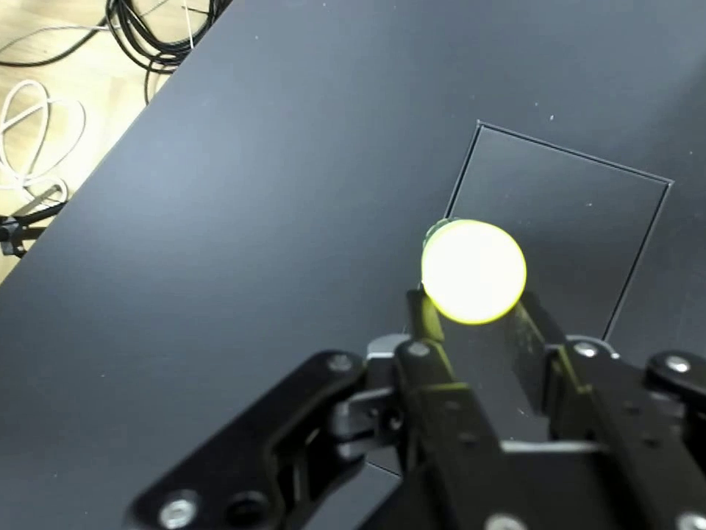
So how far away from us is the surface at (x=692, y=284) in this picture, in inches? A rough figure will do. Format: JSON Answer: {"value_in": 13}
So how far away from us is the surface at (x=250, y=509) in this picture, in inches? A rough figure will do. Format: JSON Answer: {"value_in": 3}
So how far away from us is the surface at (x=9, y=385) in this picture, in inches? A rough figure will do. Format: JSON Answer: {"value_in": 18}
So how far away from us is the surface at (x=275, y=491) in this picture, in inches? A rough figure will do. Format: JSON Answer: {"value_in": 4}
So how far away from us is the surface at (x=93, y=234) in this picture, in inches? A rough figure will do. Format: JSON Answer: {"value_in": 17}
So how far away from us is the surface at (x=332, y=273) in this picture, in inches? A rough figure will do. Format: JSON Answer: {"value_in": 15}
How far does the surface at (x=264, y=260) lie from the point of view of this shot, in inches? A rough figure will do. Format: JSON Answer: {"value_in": 16}
